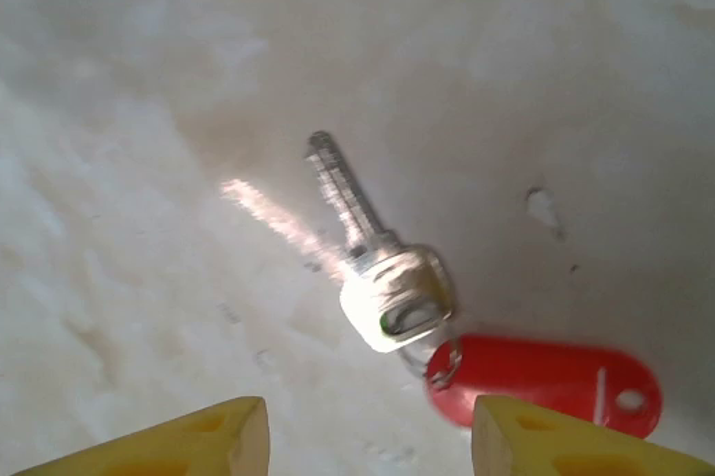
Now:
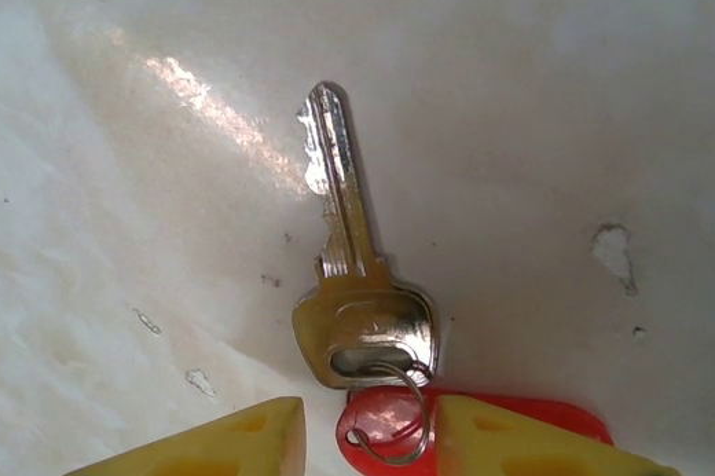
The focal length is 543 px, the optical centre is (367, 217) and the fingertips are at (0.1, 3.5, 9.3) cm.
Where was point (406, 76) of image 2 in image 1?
[385, 109]
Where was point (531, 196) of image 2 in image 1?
[477, 175]
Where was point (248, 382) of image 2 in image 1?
[302, 357]
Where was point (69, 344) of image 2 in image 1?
[175, 341]
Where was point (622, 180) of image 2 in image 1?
[535, 155]
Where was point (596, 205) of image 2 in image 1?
[521, 175]
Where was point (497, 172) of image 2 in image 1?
[451, 162]
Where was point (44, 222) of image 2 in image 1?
[163, 245]
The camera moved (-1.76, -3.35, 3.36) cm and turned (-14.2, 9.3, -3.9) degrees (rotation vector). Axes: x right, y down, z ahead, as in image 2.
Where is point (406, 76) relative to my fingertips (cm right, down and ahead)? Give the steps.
In image 1: (385, 109)
Lens distortion: small
With the camera's turn undone = (385, 109) rotated by (14.2, -9.3, 3.9) degrees = (307, -44)
Parallax in y = -44 − 76 = -120 px
Pixels from centre = -44 − 217 = -261 px
Depth = (focal length × move down − pixels from centre × move ahead) ÷ parallax = (543 × (-3.35) − (-261) × 3.36) ÷ (-120) = (-1819.05 − (-876.96)) ÷ (-120) = -942.09 ÷ (-120) = 7.9 cm
Right of the camera = (x − centre x) × depth ÷ focal length = (406 − 367) × 7.9 ÷ 543 = 0.6 cm
Down from the camera = (y − centre y) × depth ÷ focal length = (76 − 217) × 7.9 ÷ 543 = -2.1 cm
From the fingertips = (right, down, depth) − fingertips = (0.6, -2.1, 7.9) − (0.1, 3.5, 9.3) = (0.5, -5.6, -1.4) cm
Between the fingers? no
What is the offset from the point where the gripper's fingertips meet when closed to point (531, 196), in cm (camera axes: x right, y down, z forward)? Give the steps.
In image 1: (477, 175)
Lens distortion: small
With the camera's turn undone = (477, 175) rotated by (14.2, -9.3, 3.9) degrees = (398, 41)
Parallax in y = 41 − 196 = -155 px
Pixels from centre = 41 − 217 = -176 px
Depth = (focal length × move down − pixels from centre × move ahead) ÷ parallax = (543 × (-3.35) − (-176) × 3.36) ÷ (-155) = (-1819.05 − (-591.36)) ÷ (-155) = -1227.69 ÷ (-155) = 7.9 cm
Right of the camera = (x − centre x) × depth ÷ focal length = (531 − 367) × 7.9 ÷ 543 = 2.4 cm
Down from the camera = (y − centre y) × depth ÷ focal length = (196 − 217) × 7.9 ÷ 543 = -0.3 cm
From the fingertips = (right, down, depth) − fingertips = (2.4, -0.3, 7.9) − (0.1, 3.5, 9.3) = (2.3, -3.8, -1.4) cm
Between the fingers? no
